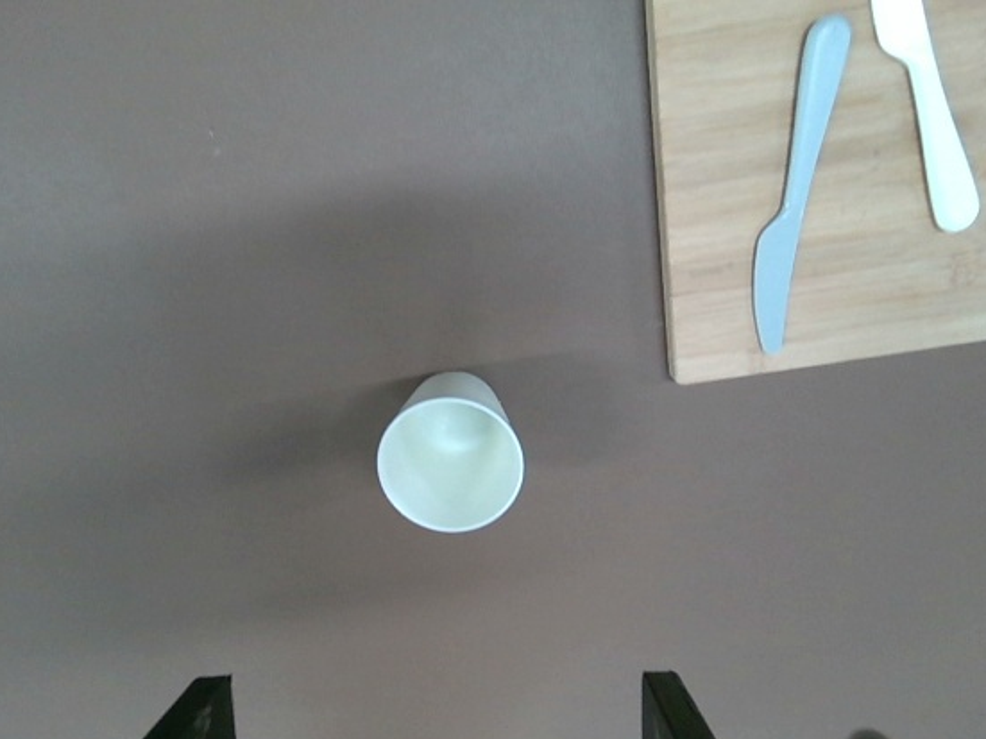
**Question:** How should I move — left/right, up/down — so the gripper aims at the wooden cutting board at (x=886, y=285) (cm)? A rough figure will do.
**Answer:** right by 25; up by 12

**Question:** Along the approach direction, how far must the gripper still advance to reach the cup (cm)? A rough figure will do. Digits only.
**Answer:** 27

**Question:** Work out how far the wooden cutting board is from the camera's viewpoint. In cm, please. A rough figure will do. Digits only.
**Answer:** 40

